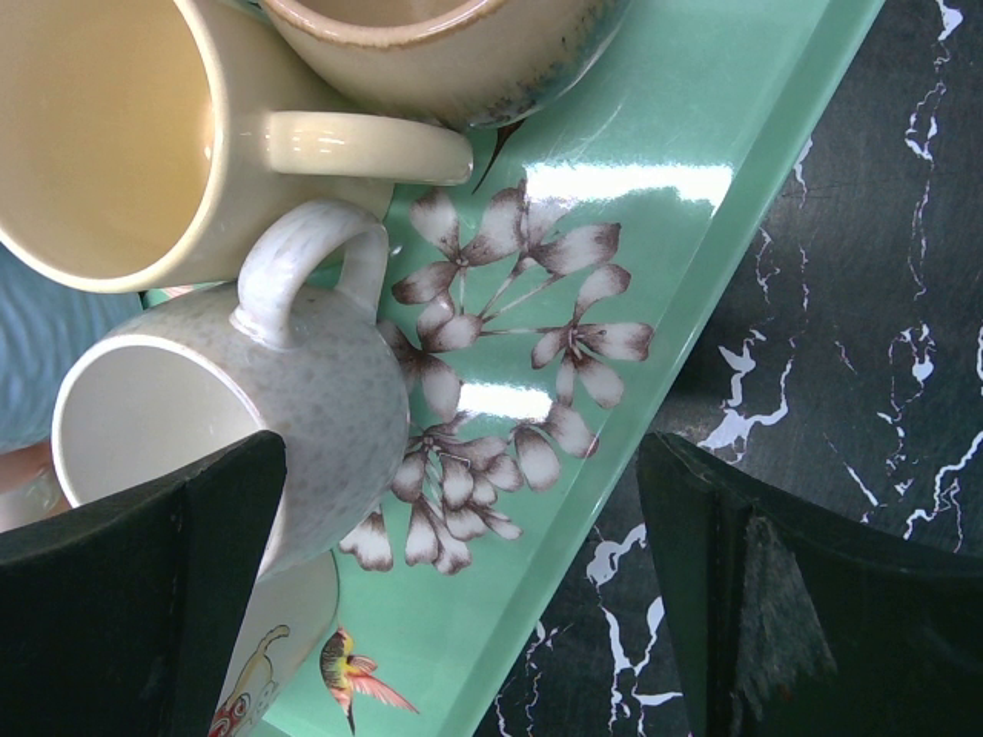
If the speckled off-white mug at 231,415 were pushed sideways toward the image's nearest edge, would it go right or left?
left
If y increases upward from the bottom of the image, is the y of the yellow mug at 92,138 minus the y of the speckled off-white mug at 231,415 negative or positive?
positive
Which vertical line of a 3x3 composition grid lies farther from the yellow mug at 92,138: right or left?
right
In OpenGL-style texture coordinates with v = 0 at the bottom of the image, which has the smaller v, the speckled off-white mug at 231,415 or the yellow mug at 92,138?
the speckled off-white mug
